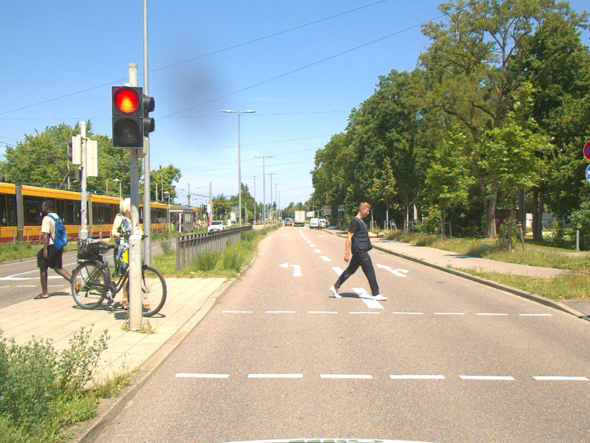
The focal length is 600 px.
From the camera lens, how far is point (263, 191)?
71249 mm

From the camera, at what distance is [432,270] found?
18.0 meters

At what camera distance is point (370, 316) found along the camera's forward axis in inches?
373

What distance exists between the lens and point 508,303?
35.8 ft

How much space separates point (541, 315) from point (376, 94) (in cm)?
5506

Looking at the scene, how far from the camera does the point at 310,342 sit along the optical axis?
748 centimetres

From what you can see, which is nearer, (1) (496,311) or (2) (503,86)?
(1) (496,311)

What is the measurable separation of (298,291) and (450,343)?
17.9 ft

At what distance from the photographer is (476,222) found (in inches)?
1654

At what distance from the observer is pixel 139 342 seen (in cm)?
703

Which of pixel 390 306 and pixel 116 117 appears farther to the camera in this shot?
pixel 390 306

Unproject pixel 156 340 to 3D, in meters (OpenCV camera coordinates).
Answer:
(-1.66, 1.36, 7.14)

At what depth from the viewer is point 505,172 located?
69.1 feet

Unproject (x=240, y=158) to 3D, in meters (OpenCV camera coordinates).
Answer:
(-3.82, -4.22, 41.80)

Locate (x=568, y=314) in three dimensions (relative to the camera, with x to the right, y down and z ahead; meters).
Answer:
(4.46, 1.44, 9.67)

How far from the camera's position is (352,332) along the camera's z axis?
320 inches

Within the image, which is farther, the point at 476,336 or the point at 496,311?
the point at 496,311

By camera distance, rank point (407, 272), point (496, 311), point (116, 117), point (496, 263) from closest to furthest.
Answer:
point (116, 117) < point (496, 311) < point (407, 272) < point (496, 263)

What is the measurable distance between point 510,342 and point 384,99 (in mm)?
56322

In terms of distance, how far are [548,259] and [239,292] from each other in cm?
1092

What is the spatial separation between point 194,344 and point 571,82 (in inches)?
1394

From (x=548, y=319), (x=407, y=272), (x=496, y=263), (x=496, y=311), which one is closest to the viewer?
(x=548, y=319)

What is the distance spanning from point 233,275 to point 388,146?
154ft
